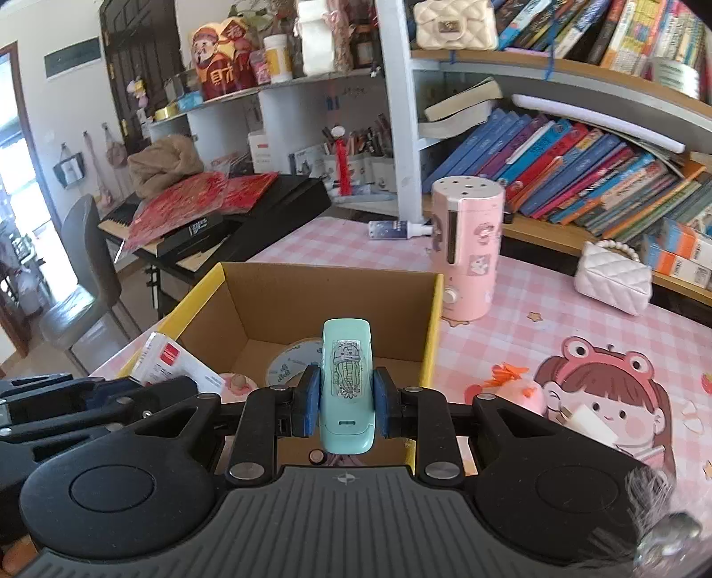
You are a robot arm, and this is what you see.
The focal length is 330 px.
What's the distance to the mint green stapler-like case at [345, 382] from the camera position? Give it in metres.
0.127 m
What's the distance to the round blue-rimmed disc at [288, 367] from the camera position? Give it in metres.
0.325 m
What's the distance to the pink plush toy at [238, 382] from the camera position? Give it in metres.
0.284 m
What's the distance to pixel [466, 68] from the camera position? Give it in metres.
0.473 m
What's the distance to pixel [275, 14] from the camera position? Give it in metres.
0.692 m
